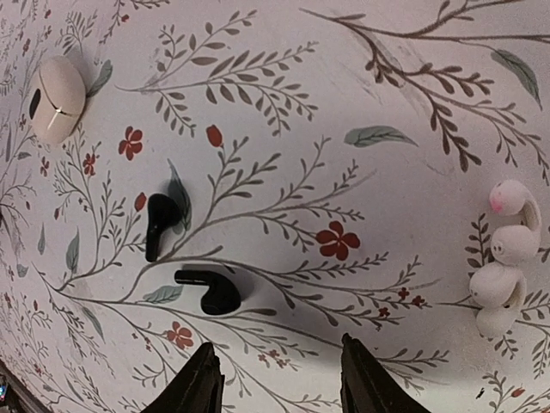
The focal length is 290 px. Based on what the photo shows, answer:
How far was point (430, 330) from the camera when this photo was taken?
9.2 centimetres

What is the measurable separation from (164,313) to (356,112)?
0.400 feet

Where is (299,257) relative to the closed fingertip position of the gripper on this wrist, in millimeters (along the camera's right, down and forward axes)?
(7, -33, 13)

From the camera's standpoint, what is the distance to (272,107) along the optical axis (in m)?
0.105

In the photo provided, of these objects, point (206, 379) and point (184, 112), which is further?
point (184, 112)

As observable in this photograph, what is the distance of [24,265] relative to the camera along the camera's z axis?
0.178 m

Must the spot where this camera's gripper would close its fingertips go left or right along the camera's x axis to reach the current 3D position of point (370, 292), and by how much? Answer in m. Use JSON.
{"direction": "right", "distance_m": 0.033}

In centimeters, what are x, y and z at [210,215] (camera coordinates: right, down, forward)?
(-2.7, 0.4, 11.6)

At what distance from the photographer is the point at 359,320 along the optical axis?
0.100 meters

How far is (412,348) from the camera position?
9.4cm

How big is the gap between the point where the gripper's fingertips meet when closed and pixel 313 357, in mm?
21

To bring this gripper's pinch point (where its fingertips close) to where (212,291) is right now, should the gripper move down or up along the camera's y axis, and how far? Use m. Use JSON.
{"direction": "up", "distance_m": 0.018}

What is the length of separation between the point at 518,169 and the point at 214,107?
0.391ft

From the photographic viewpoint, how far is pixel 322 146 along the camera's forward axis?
101 mm

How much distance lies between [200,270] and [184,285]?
0.041ft

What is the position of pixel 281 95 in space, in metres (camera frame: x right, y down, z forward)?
(0.002, -0.040, 0.104)

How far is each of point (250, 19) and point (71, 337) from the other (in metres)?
0.228

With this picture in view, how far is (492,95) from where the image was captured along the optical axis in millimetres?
80

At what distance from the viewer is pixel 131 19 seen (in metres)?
0.126

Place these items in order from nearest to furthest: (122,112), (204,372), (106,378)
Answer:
(204,372)
(122,112)
(106,378)

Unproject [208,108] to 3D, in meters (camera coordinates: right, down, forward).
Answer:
(-0.028, -0.039, 0.114)

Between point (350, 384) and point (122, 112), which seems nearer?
point (350, 384)

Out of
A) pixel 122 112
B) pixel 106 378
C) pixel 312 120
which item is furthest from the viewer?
pixel 106 378

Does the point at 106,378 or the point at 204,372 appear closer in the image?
the point at 204,372

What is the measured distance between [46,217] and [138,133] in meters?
0.106

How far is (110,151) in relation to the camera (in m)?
0.133

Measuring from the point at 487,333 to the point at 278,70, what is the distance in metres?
0.124
